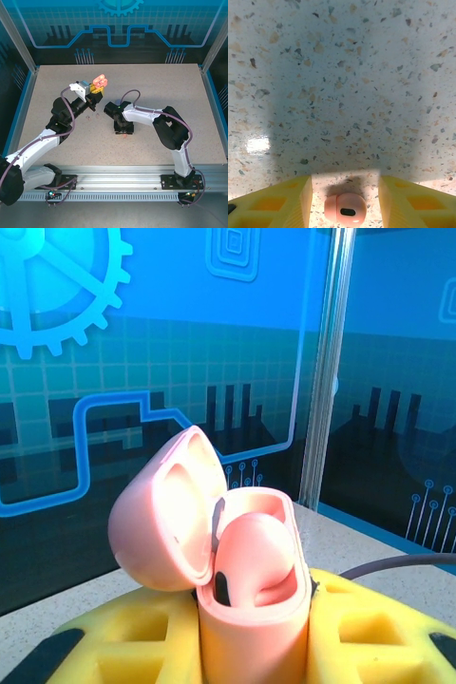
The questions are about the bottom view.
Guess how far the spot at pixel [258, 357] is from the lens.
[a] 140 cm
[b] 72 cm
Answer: [b] 72 cm
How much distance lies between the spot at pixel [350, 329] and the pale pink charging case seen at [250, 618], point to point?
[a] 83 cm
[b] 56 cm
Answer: [a] 83 cm
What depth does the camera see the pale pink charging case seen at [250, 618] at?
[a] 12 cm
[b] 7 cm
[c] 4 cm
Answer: [b] 7 cm
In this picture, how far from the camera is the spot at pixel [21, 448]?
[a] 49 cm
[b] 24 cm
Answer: [a] 49 cm
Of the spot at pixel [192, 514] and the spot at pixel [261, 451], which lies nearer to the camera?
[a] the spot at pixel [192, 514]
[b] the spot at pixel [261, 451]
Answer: [a] the spot at pixel [192, 514]
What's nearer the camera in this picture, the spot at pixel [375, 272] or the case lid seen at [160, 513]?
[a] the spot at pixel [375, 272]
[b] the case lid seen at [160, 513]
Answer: [b] the case lid seen at [160, 513]
